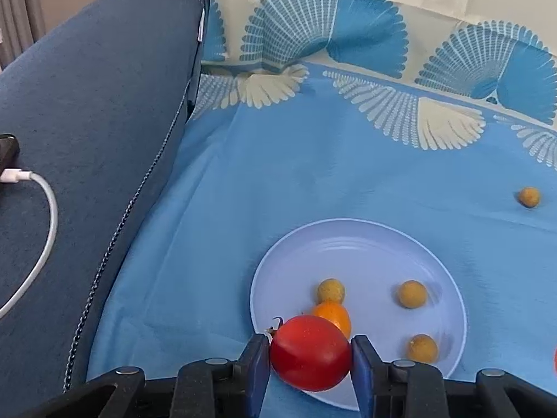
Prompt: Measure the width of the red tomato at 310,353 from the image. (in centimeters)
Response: Around 2.7 cm

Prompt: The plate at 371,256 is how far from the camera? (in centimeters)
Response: Around 40.1 cm

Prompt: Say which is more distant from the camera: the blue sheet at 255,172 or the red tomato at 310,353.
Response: The blue sheet

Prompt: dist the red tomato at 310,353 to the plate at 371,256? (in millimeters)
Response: Around 272 mm

